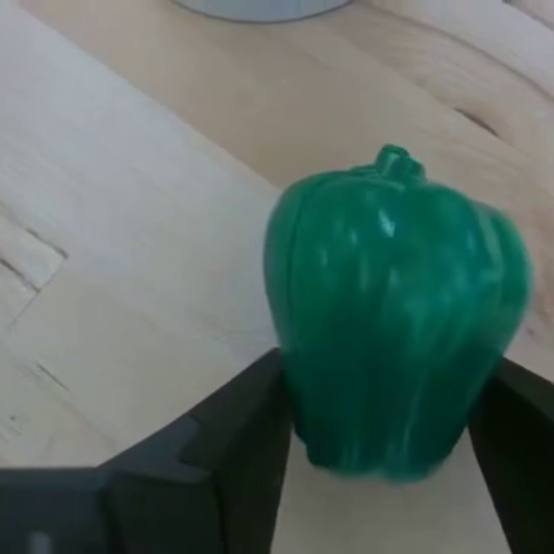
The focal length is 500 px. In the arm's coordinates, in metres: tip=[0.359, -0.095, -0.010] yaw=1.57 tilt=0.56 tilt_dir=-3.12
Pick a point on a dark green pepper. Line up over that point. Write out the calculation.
Dark green pepper: at (390, 328)
Spot straight below the gripper: (380, 365)
Offset right in the picture ≈ -0.002 m
Offset up in the picture ≈ 0.004 m
Picture right, in the arm's axes = (cos(yaw), sin(yaw)) = (cos(1.57), sin(1.57)) = (0.001, 1.000)
Picture up, in the arm's axes = (-sin(yaw), cos(yaw)) = (-1.000, 0.001)
Move = offset right × picture right + offset up × picture up = -0.002 × (0.001, 1.000) + 0.004 × (-1.000, 0.001) = (-0.004, -0.002) m
Goal = tip + move = (0.359, -0.095) + (-0.004, -0.002) = (0.355, -0.097) m
Distance to move = √((-0.004)² + (-0.002)²) = 0.004 m
Lined up already (within 0.02 m)? 0.004 < 0.02, so yes
